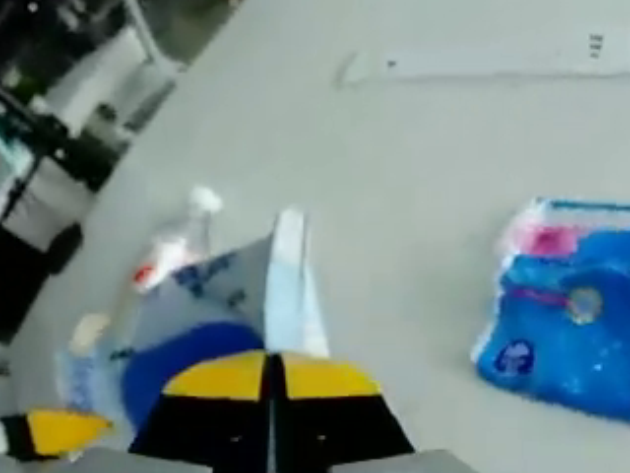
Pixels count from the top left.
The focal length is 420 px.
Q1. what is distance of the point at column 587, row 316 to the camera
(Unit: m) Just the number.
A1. 0.170

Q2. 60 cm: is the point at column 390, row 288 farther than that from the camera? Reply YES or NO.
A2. NO

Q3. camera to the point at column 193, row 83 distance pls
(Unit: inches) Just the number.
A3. 26.6

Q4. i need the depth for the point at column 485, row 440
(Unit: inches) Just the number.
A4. 7.2

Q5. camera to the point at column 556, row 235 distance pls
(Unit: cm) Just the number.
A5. 20.6

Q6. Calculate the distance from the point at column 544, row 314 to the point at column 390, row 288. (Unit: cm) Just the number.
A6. 10.3

